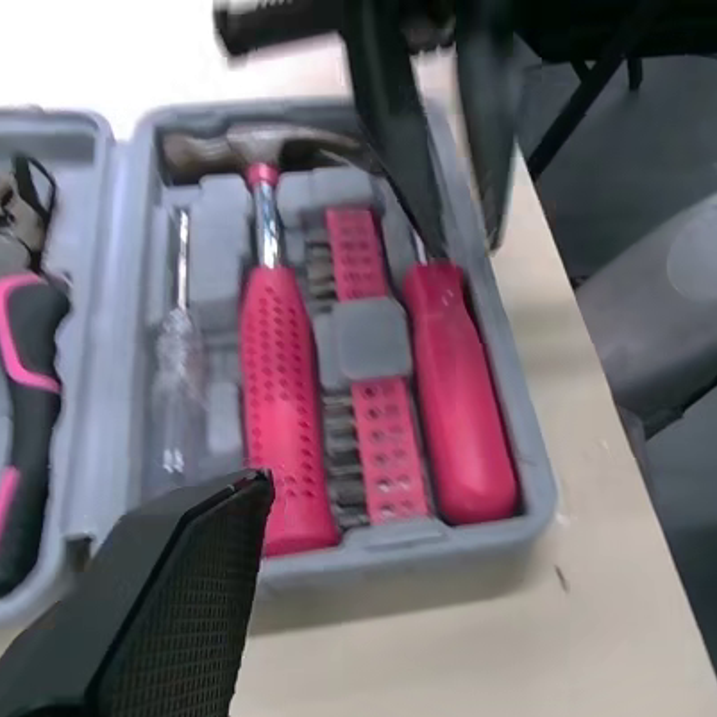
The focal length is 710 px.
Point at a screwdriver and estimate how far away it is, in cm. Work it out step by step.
Pixel: (179, 353)
Edges: (156, 351), (202, 351)
Size in the image = 202 − 156 = 46 px
Actual size ≈ 1.4 cm
Depth = focal length × actual size / size in the image = 710 × 1.4 / 46 = 21.6 cm
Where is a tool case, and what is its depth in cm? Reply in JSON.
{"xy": [111, 249], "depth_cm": 23.6}
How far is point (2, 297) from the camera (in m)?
0.217
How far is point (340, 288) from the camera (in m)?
0.235
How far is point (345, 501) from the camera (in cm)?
19.7
